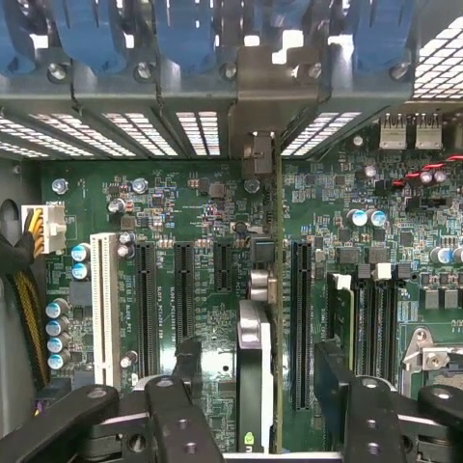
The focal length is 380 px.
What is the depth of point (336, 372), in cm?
11.8
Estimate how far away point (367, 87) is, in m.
0.092
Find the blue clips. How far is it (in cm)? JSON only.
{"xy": [186, 33], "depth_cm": 7.6}
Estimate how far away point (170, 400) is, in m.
0.096
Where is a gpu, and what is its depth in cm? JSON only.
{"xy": [256, 377], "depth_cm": 13.3}
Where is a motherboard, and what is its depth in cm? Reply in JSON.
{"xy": [189, 222], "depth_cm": 20.1}
